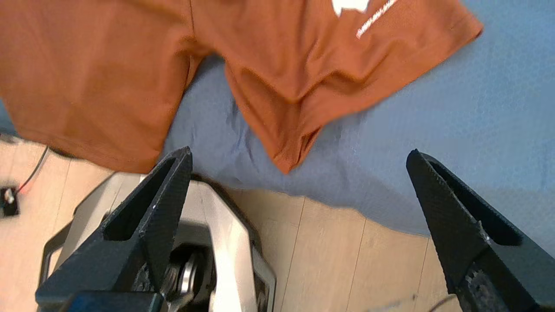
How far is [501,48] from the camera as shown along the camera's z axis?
25.0 centimetres

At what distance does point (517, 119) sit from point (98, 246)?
1.040 ft

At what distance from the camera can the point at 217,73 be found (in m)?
0.286

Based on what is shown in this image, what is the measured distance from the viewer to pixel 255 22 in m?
0.259

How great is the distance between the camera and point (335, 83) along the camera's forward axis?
0.258 metres

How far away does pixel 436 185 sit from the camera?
9.3cm

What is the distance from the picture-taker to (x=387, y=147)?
0.861 feet

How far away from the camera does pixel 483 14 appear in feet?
0.839

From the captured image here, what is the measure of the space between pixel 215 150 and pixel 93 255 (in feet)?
0.768

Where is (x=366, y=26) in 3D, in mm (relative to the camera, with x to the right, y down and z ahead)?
(81, -122, 258)

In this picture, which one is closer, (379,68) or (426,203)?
(426,203)

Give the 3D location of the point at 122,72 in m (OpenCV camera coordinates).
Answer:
(-0.157, -0.086, 0.278)

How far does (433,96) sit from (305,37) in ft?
0.427

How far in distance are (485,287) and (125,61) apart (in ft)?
1.041

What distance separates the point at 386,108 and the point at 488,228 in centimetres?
19.8

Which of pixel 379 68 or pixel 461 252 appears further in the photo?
pixel 379 68

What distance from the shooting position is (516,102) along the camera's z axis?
0.246 metres

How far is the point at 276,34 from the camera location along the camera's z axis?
0.258 meters

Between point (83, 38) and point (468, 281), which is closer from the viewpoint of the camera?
point (468, 281)

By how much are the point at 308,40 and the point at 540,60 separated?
0.205 m

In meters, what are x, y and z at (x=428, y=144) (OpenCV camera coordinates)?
(0.138, -0.012, 0.256)
